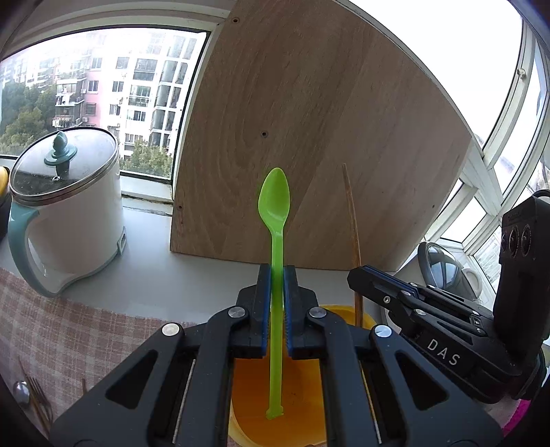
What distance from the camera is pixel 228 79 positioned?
0.623 ft

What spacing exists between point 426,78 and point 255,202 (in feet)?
1.13

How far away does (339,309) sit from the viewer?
0.564 feet

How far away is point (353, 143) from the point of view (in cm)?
26.6

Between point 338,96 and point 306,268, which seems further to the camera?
point 306,268

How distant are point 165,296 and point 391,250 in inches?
17.93

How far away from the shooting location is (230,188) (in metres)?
0.27

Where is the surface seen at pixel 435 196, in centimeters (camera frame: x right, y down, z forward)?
(35.4, -4.6, 37.1)

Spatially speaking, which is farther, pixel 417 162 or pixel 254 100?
pixel 417 162

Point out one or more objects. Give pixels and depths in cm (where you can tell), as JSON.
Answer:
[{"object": "yellow bowl", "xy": [347, 311], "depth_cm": 17.3}, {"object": "wooden chopstick", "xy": [351, 213]}, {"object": "white pot", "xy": [69, 213]}, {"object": "wooden board", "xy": [309, 155], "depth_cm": 26.3}, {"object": "green plastic spoon", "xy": [275, 241], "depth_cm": 12.8}, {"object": "checked cloth", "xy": [69, 337]}]

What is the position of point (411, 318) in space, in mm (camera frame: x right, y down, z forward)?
(72, 54, 85)

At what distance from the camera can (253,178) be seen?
26.5 centimetres

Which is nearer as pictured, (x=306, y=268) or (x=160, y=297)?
(x=160, y=297)

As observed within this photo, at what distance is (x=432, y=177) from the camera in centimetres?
33.8

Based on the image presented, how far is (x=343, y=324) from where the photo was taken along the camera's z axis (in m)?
0.07

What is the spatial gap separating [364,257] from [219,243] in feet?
0.98

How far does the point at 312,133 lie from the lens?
247 mm

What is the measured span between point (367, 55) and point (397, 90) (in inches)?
2.79
